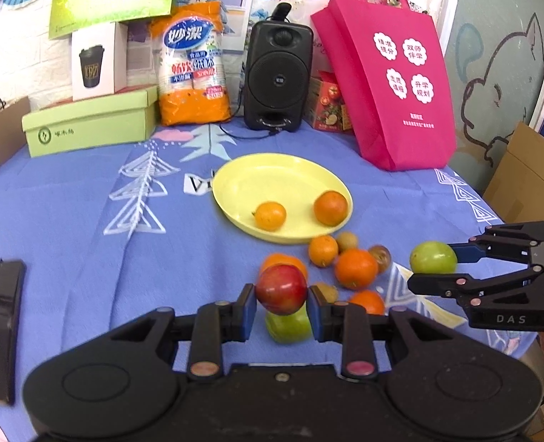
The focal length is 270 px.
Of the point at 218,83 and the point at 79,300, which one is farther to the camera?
the point at 218,83

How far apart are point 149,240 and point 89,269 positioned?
0.078 meters

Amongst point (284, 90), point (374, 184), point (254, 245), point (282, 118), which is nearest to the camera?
point (254, 245)

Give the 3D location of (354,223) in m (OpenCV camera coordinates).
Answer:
(0.110, 0.003, 0.348)

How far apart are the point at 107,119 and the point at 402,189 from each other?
565 mm

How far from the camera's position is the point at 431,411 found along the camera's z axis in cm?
3.9

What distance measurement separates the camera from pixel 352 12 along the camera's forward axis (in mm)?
434

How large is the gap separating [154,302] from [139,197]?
6.51 inches

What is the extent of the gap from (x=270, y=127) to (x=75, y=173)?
0.391m

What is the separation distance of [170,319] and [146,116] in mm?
457

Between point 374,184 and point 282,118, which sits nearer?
point 374,184

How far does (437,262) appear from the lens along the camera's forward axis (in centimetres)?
18.8

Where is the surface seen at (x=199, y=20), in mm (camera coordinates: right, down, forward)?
(-152, -413, 419)

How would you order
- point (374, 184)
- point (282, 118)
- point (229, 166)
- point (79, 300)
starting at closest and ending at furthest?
point (79, 300) < point (229, 166) < point (374, 184) < point (282, 118)

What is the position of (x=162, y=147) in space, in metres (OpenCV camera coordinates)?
(-0.200, -0.134, 0.446)

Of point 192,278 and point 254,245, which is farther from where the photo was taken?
point 254,245

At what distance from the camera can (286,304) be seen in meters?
0.141

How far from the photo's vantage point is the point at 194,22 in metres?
0.415

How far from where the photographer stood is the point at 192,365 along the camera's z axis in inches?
2.43

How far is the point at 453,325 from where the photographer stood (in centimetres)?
21.7

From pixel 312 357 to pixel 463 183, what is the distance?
57.2 centimetres

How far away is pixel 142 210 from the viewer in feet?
1.014

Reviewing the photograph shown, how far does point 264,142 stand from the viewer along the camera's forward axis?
1.619 ft
